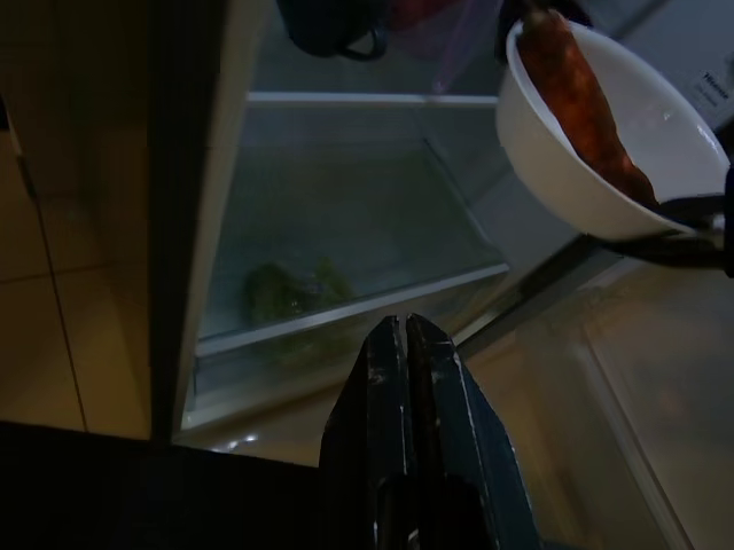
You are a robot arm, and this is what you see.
<question>From where this photo was taken, how far away is the bowl at pixel (578, 172)?
A. 561 mm B. 257 mm</question>
<answer>B.</answer>
<question>Say how far the point at (671, 479) is from the bowl at pixel (578, 172).
A. 150 mm B. 86 mm C. 454 mm D. 261 mm</question>
<answer>C.</answer>
<question>Estimate the distance from the camera to the point at (576, 243).
A. 1297 mm B. 601 mm C. 2801 mm</question>
<answer>B.</answer>
<question>The point at (496, 332) and the point at (671, 479): which of them is farther from the lens?
A. the point at (496, 332) B. the point at (671, 479)</question>
<answer>A.</answer>
<question>From the camera, how far is the point at (658, 107)?
A. 621 mm B. 2270 mm C. 1188 mm D. 325 mm</question>
<answer>D.</answer>
<question>the depth at the point at (604, 55)?
A. 682 mm B. 212 mm C. 462 mm D. 313 mm</question>
<answer>D.</answer>
<question>How far does the camera sit from the point at (416, 154)?
A. 1131 mm B. 1732 mm C. 739 mm</question>
<answer>C.</answer>
<question>What's the distance between the point at (496, 332) and the point at (98, 264)?
A. 673 mm B. 412 mm</question>
<answer>A.</answer>
